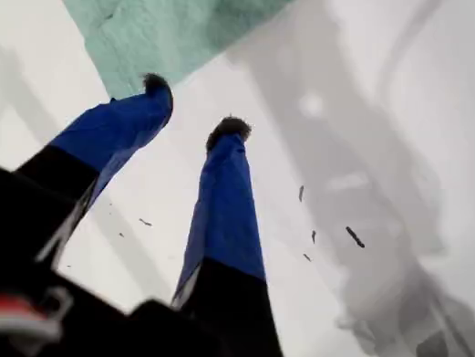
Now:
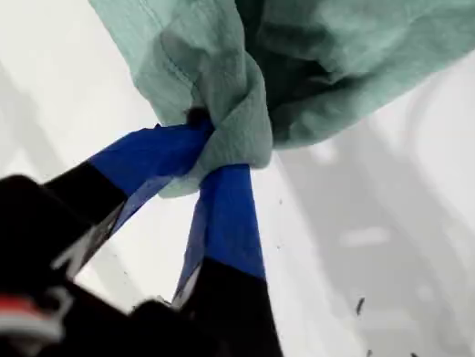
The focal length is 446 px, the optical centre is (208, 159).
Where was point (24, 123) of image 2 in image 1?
[11, 80]
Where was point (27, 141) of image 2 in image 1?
[15, 96]
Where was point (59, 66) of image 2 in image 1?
[38, 21]
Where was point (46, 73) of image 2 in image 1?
[27, 30]
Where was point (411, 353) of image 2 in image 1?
[346, 235]
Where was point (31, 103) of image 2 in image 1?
[16, 60]
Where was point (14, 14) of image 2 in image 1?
out of view
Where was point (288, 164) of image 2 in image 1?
[233, 81]
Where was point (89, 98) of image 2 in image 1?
[65, 47]
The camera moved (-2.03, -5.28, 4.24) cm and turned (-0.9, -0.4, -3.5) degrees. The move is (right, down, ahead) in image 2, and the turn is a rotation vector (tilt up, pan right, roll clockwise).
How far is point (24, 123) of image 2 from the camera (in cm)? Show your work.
Same point in image 1: (11, 80)
Lens distortion: small
Without the rotation = (11, 80) rotated by (0.9, 0.4, 3.5) degrees = (19, 61)
Parallax in y = 61 - 123 = -62 px
Pixels from centre = 61 - 159 = -98 px
Depth = (focal length * move down - pixels from centre * move ahead) / parallax = (446 * (-5.28) - (-98) * 4.24) / (-62) = (-2354.88 - (-415.52)) / (-62) = -1939.36 / (-62) = 31.3 cm
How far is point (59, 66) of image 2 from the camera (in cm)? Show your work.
Same point in image 1: (38, 21)
Lens distortion: small
Without the rotation = (38, 21) rotated by (0.9, 0.4, 3.5) degrees = (50, 4)
Parallax in y = 4 - 66 = -62 px
Pixels from centre = 4 - 159 = -155 px
Depth = (focal length * move down - pixels from centre * move ahead) / parallax = (446 * (-5.28) - (-155) * 4.24) / (-62) = (-2354.88 - (-657.2)) / (-62) = -1697.68 / (-62) = 27.4 cm
